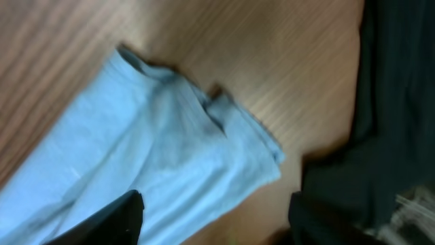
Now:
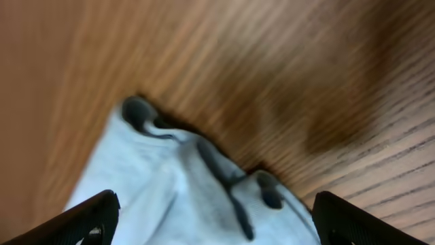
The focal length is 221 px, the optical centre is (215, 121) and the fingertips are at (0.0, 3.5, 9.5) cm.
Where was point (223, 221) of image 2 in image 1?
[207, 130]
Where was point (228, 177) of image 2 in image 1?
[199, 104]
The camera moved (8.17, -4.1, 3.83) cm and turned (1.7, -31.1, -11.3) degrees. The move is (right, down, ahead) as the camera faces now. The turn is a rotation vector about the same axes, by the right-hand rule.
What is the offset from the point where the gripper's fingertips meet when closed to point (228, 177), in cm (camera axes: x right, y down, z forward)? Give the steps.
Match in image 1: (199, 104)
Lens distortion: small
Without the rotation = (199, 104) rotated by (-1.7, 31.1, 11.3) degrees = (330, 119)
Disparity in x = 330 − 228 = 102 px
Pixels from centre = 330 − 215 = 115 px
Depth = (focal length × move right − pixels from centre × move ahead) ÷ disparity = (221 × 8.17 − 115 × 3.83) ÷ 102 = (1805.57 − 440.45) ÷ 102 = 1365.12 ÷ 102 = 13.4 cm
Right of the camera = (x − centre x) × depth ÷ focal length = (228 − 215) × 13.4 ÷ 221 = 0.8 cm
Down from the camera = (y − centre y) × depth ÷ focal length = (177 − 121) × 13.4 ÷ 221 = 3.4 cm
Offset = (right, down, depth) − fingertips = (0.8, 3.4, 13.4) − (0.0, 3.5, 9.5) = (0.8, -0.1, 3.9) cm
Would the fingertips close on that exact spot? no
